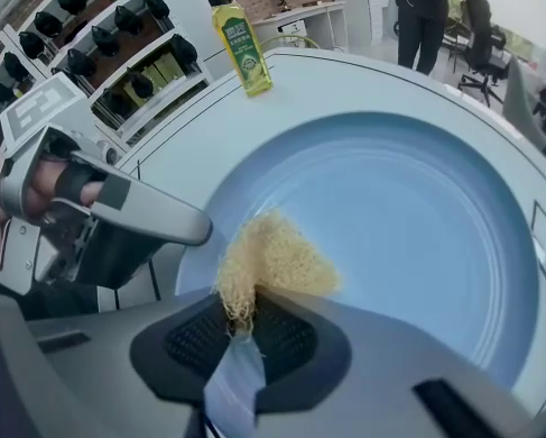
Of pixel (176,204) and pixel (213,173), which sits deeper in the scene?
pixel (213,173)

Which object lies further away from the lens, pixel (334,69) or pixel (204,57)?
pixel (204,57)

From where this photo was taken, how far away is pixel (179,206), in centimeters? A rough figure will do.
9 cm

Tell me how far into the scene pixel (395,254) sits, measured from the camera. I need it in centimeters. A rough figure will do.
11 cm

Range to pixel (346,231), in centimeters? A rough figure will do.
13 cm

If you measured straight from pixel (346,231) to pixel (176,204) with a ruler, what would you get, in centimeters? A rough figure will do.
12 cm

